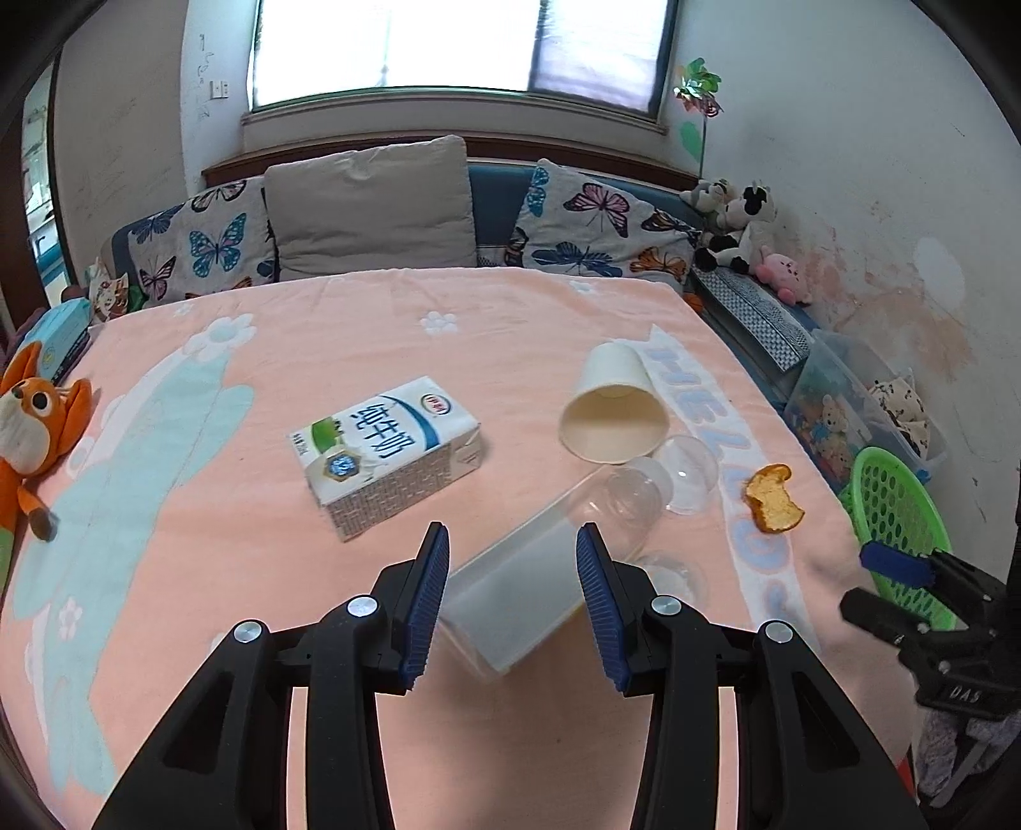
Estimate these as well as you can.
Planning a pinch grasp on the milk carton @ (384, 453): how wide is it? Give it in m.
0.072
How far apart are the milk carton @ (384, 453) and the paper cup @ (614, 419) in real space, point to point? Give it in m.
0.151
